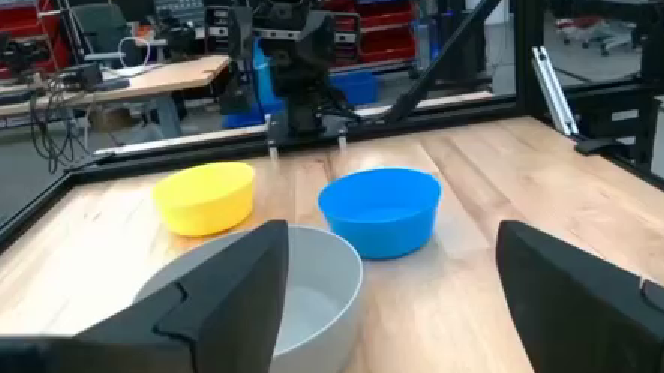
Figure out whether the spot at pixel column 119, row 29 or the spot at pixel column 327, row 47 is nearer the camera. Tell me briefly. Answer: That would be the spot at pixel column 327, row 47.
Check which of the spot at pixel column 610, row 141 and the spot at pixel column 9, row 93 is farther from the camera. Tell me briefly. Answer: The spot at pixel column 9, row 93 lies farther out.
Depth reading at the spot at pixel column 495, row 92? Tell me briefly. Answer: 0.832 m, roughly.
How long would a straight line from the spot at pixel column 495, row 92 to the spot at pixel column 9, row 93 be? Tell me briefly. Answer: About 2.121 m apart.
